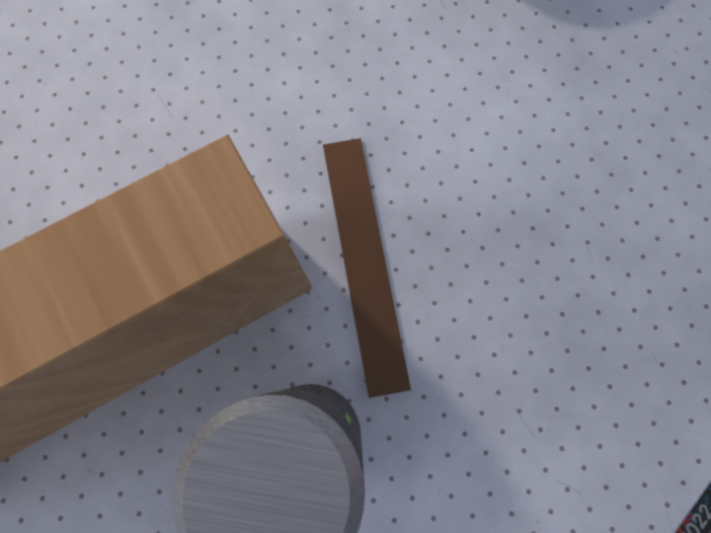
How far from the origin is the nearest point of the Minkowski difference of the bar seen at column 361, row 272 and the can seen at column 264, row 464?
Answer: 1.0 cm
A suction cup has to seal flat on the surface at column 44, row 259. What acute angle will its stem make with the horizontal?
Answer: 90 deg
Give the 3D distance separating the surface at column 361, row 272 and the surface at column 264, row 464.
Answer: 15.5 cm
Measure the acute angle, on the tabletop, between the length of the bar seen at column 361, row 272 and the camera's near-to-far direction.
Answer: 10 deg
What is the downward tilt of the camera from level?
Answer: 78 deg
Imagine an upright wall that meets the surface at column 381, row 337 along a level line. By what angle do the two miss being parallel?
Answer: 90 deg
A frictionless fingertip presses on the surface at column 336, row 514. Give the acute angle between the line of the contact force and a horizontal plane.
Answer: 90 deg
